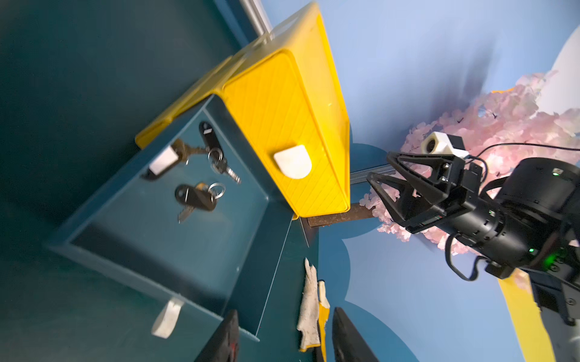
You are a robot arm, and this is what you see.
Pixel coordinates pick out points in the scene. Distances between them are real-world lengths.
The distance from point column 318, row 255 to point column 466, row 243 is 22.3 inches.
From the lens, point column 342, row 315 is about 3.3 inches away.
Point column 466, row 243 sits 9.9 inches from the camera.
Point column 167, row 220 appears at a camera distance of 8.0 inches.
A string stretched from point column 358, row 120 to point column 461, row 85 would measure 10.7 inches.
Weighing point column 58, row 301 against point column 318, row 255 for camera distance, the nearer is point column 58, row 301.
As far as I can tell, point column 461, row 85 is 21.7 inches from the camera.
